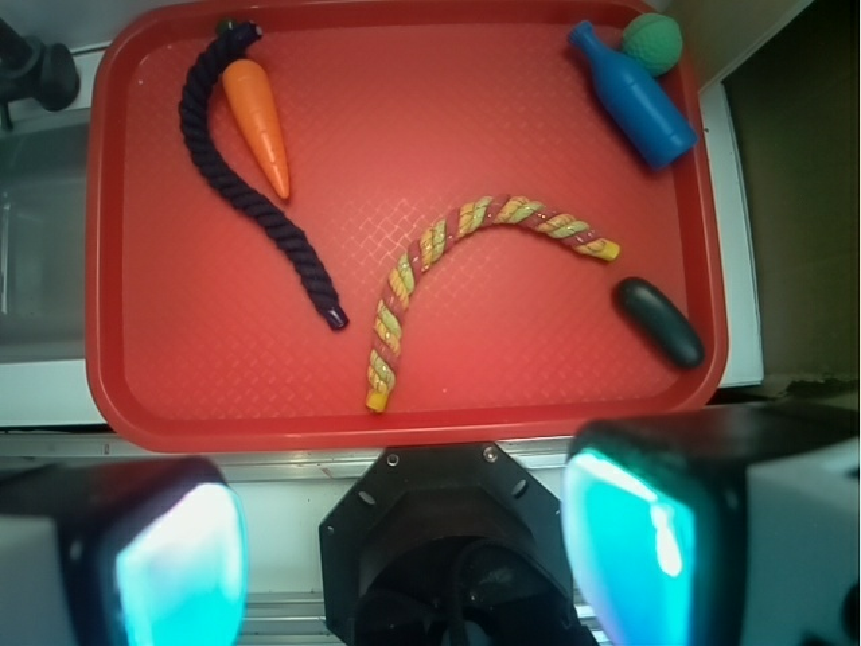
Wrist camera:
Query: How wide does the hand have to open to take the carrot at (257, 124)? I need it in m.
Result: 0.026m.
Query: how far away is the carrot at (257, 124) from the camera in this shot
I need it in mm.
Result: 274mm.
